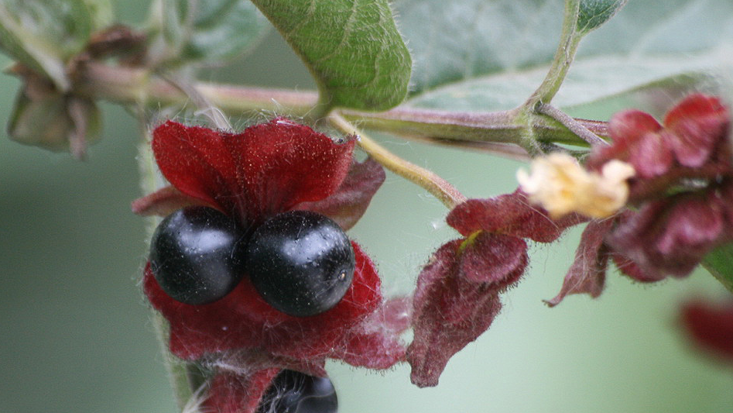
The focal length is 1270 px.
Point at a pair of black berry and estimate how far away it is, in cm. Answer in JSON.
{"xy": [266, 255], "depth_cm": 10.7}
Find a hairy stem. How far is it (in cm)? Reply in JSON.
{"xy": [402, 165], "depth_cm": 11.7}
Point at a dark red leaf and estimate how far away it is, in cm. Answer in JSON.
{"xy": [457, 303], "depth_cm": 10.7}
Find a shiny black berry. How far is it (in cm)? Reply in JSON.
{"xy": [300, 262], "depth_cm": 10.5}
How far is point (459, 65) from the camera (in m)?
0.154
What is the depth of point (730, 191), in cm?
9.5
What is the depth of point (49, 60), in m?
0.143
